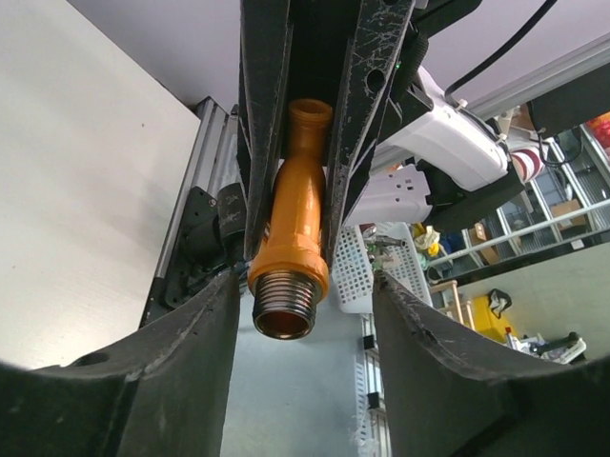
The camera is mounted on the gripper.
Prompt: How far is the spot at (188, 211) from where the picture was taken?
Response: 58.2 centimetres

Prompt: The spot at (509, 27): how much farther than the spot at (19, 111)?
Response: 19.7 centimetres

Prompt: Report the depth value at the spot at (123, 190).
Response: 51.7 centimetres

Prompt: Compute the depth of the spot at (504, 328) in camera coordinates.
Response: 424.3 centimetres

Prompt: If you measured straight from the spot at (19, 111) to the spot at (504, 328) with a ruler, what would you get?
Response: 465.1 centimetres

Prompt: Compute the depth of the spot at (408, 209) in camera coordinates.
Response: 49.7 centimetres

